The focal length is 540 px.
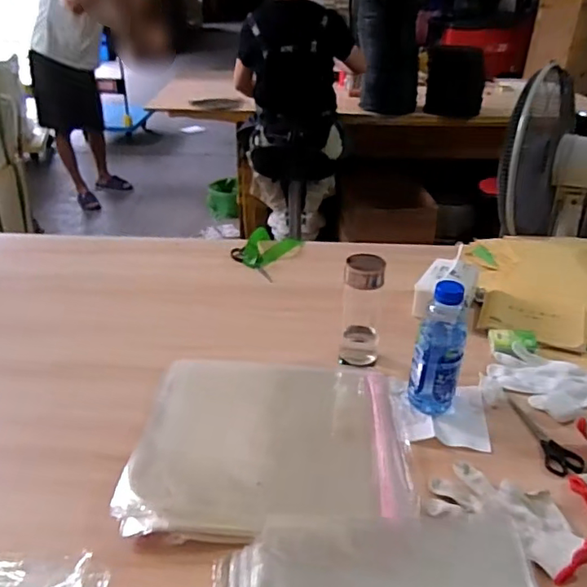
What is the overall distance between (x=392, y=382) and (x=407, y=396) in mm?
38

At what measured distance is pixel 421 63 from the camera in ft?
8.55

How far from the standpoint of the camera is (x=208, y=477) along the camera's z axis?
67.5cm

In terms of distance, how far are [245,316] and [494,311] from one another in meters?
0.50

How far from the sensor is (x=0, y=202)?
7.474 feet

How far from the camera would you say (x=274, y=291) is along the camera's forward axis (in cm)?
117.3

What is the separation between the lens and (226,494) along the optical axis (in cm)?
65.8

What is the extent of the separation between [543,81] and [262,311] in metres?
0.86

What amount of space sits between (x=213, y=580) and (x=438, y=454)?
338 millimetres

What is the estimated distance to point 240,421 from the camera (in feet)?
2.50

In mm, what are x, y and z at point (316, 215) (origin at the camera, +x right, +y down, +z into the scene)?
(113, -375, 2632)

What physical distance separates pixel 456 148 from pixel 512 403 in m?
1.89

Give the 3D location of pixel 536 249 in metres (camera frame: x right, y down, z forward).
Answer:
(0.547, -0.100, 1.213)

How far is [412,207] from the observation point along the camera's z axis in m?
2.52

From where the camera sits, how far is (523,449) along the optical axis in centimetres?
74.3

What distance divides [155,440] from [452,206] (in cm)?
223.6

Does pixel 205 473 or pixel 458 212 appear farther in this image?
pixel 458 212

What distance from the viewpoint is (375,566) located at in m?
0.57

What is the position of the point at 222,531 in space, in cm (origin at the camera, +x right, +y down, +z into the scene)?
(-8.2, 27.3, 61.9)

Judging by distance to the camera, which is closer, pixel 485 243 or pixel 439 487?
pixel 439 487

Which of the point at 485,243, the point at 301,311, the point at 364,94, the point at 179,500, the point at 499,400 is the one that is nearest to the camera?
the point at 179,500

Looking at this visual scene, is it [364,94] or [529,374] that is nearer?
[529,374]

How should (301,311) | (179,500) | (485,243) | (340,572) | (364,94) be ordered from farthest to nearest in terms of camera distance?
(364,94), (485,243), (301,311), (179,500), (340,572)
